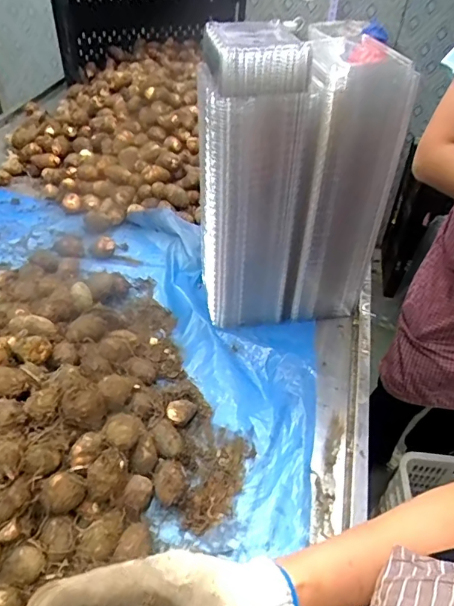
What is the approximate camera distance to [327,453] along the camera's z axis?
2.043 ft

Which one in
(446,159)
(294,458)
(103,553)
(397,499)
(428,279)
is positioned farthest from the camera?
(397,499)

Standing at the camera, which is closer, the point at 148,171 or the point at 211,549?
the point at 211,549

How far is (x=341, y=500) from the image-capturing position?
57.8 centimetres

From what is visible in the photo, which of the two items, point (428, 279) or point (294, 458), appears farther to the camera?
point (428, 279)

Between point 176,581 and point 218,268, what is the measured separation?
0.482 m

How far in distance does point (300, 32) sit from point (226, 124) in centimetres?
110.5

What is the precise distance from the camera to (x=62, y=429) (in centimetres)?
57.0

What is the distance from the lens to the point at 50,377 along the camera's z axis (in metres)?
0.618

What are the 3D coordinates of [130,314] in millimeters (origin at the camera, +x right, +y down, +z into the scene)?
(-168, 20, 795)

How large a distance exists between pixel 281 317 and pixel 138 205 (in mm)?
404

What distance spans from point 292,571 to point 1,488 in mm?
342

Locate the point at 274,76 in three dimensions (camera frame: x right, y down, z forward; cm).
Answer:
(5.6, -26.4, 53.4)

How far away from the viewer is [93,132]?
3.525ft

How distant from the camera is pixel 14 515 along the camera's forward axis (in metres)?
0.501

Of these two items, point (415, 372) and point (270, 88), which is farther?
point (415, 372)

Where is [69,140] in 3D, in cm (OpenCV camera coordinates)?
(-37.4, -38.6, 108.7)

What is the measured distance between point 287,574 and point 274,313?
483 millimetres

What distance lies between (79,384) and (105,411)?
0.162ft

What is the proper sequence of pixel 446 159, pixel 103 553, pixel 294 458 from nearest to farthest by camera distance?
pixel 103 553 → pixel 294 458 → pixel 446 159

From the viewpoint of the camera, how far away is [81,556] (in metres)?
0.502

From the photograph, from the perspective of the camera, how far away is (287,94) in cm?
55.2

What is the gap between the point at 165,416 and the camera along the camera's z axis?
0.626 meters
